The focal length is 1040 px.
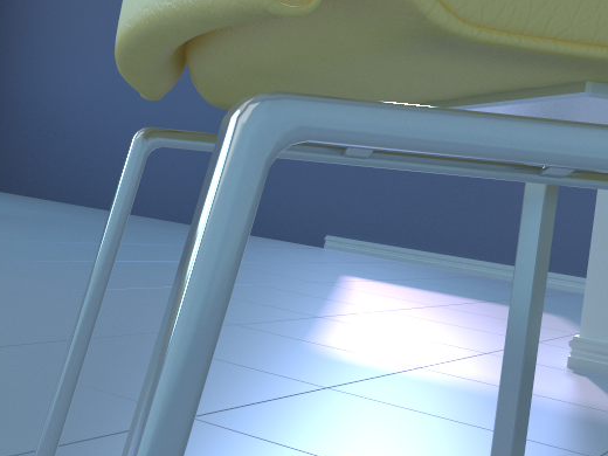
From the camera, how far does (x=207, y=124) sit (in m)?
5.26

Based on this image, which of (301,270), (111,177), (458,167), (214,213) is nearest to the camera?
(214,213)

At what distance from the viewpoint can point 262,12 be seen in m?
0.22

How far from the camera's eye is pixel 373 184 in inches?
189

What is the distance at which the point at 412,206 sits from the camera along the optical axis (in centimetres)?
471

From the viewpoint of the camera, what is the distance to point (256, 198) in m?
0.21

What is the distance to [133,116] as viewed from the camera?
5.49 metres

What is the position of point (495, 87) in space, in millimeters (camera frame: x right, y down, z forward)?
(55, -41, 302)

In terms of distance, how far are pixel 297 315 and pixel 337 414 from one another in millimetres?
956

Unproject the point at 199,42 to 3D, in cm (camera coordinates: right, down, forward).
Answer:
(-4, -7, 39)

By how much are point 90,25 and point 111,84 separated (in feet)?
1.27

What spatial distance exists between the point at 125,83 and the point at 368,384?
4151 millimetres

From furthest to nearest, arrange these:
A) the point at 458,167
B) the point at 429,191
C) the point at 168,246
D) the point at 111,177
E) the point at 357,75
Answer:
the point at 111,177, the point at 429,191, the point at 168,246, the point at 458,167, the point at 357,75

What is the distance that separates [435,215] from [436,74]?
4408 millimetres

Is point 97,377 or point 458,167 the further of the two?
point 97,377

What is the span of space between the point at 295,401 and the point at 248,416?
14cm

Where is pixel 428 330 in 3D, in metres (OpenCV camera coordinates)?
(0.28, 0.23, 2.42)

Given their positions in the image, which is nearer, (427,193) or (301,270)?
(301,270)

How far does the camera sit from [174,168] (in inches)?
211

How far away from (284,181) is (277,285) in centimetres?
215

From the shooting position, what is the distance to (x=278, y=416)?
1.33 meters

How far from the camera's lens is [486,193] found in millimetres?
4551

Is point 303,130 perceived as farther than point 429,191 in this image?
No
